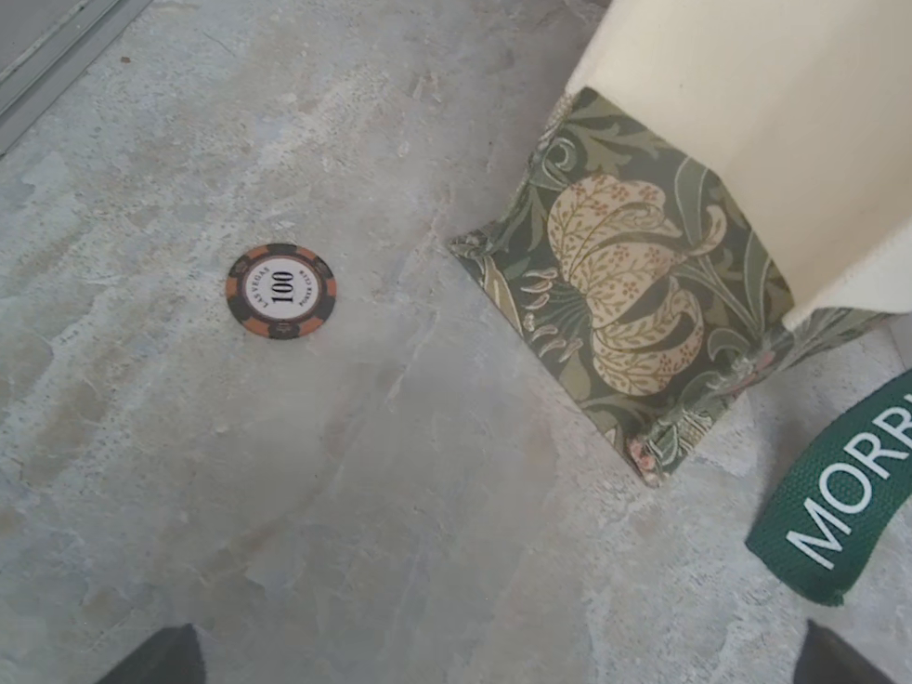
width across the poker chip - 39 millimetres
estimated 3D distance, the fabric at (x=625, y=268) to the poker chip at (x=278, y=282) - 127 millimetres
